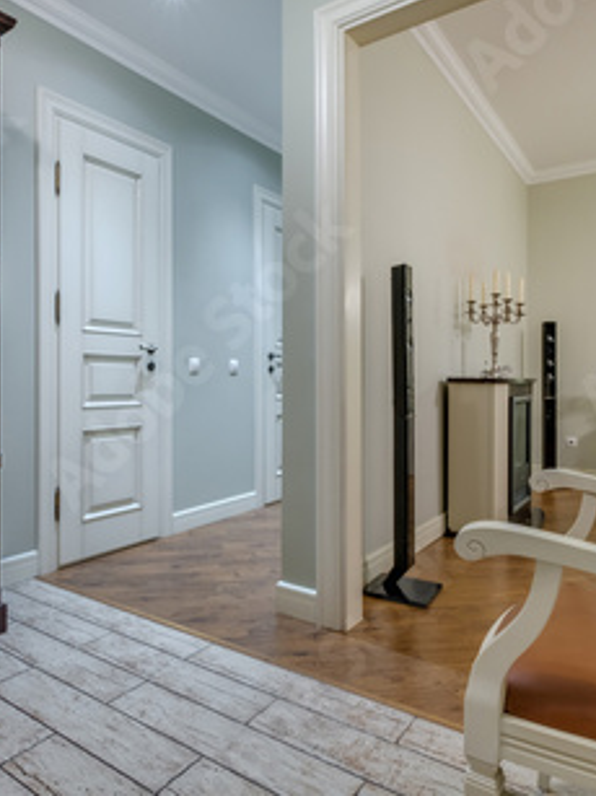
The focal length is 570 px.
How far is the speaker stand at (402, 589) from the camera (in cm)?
228.4
